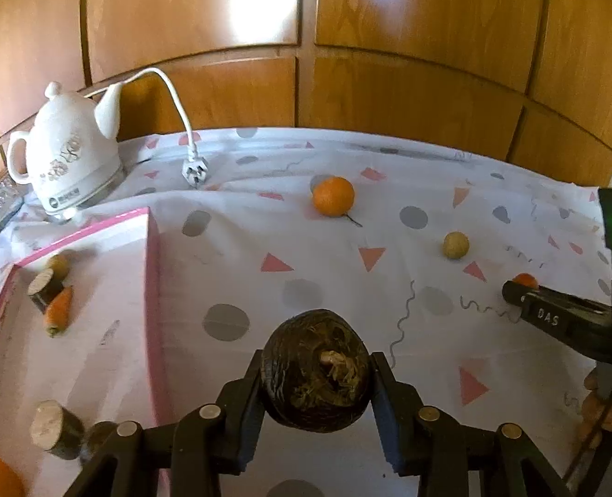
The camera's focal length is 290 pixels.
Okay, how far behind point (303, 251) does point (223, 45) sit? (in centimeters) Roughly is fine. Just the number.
9
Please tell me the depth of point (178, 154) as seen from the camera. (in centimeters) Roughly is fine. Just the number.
39
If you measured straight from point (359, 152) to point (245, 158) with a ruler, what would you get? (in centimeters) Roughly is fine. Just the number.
16
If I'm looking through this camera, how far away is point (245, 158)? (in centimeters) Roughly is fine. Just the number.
38
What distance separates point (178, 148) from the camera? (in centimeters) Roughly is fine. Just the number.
38
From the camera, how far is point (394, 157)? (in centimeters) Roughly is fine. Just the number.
38
